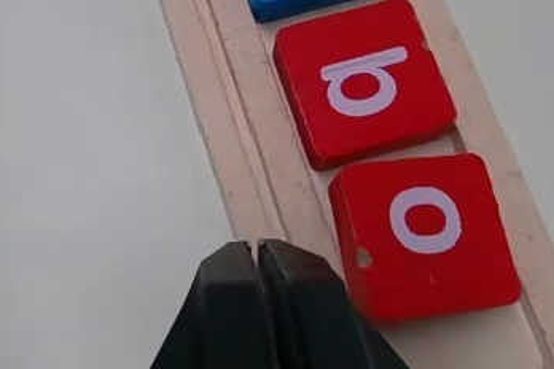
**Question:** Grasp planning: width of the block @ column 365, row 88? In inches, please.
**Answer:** 1.3in

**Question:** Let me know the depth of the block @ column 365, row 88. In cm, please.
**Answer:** 13.3cm

